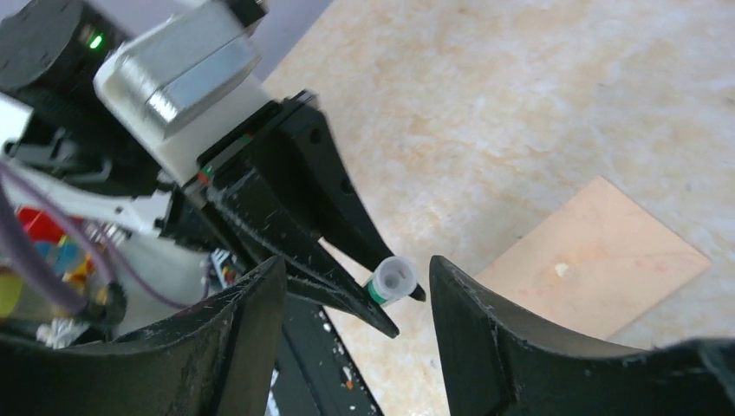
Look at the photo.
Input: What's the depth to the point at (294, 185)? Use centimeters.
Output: 19.9
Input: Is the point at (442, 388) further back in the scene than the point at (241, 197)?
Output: yes
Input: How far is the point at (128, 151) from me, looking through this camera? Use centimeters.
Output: 22.1
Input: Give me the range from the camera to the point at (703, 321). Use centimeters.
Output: 29.1
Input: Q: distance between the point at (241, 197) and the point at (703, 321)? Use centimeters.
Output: 35.6
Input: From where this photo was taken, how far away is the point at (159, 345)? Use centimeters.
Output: 6.3
